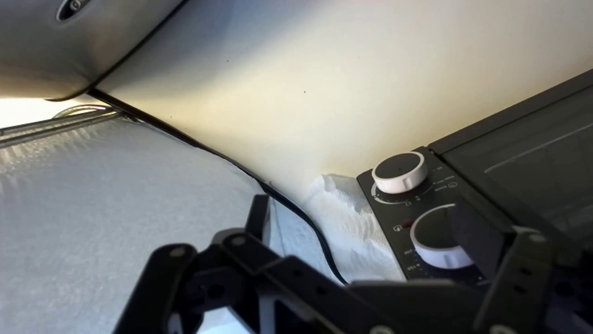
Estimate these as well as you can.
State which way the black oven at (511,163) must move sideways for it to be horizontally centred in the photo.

left

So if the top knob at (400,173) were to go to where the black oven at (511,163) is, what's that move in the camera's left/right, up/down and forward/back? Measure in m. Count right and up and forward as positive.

(0.081, 0.007, -0.005)

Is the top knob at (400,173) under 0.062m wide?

yes

